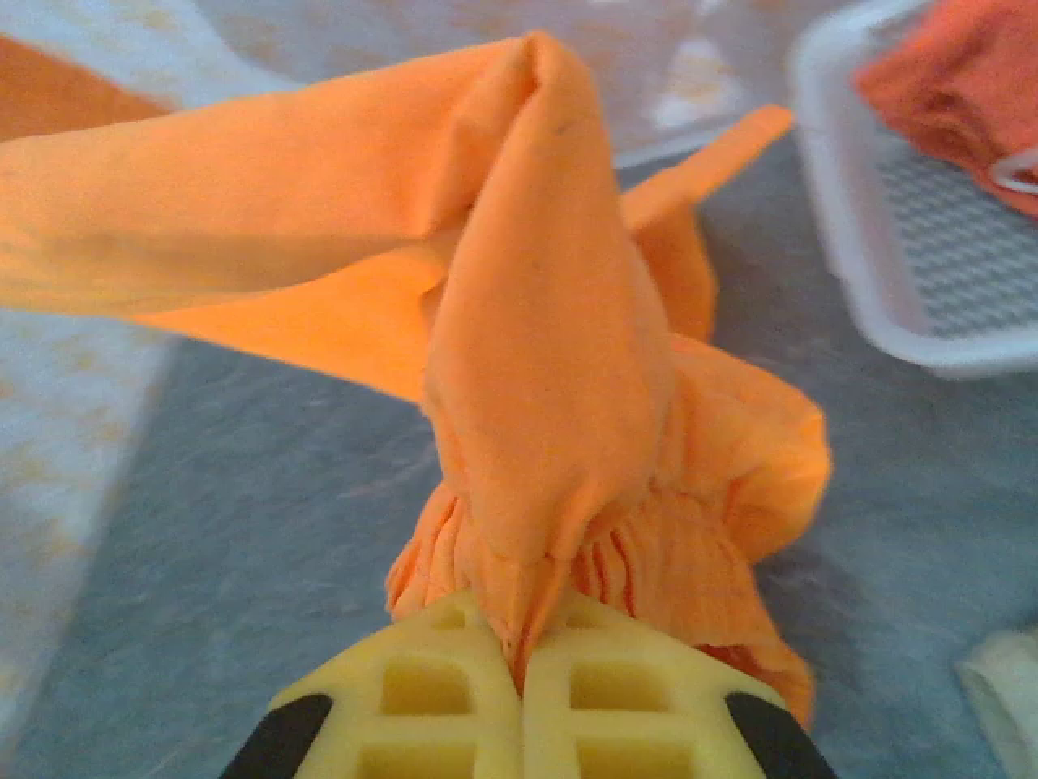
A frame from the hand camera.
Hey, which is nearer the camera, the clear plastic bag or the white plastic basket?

white plastic basket

